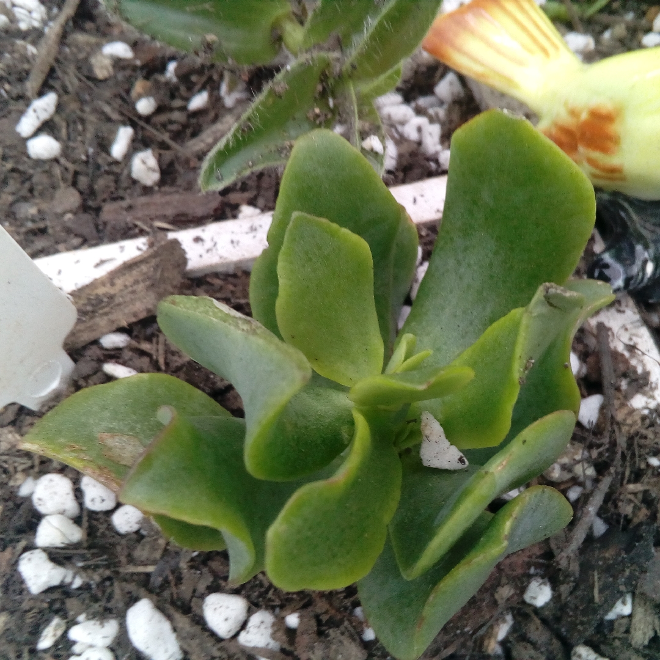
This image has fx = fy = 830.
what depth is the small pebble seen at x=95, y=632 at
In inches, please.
5.0
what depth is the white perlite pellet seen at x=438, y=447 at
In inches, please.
4.3
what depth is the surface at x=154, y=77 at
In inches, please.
6.4
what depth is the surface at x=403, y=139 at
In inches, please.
6.2
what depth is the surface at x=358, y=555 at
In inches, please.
3.9
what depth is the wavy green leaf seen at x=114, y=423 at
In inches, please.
4.5
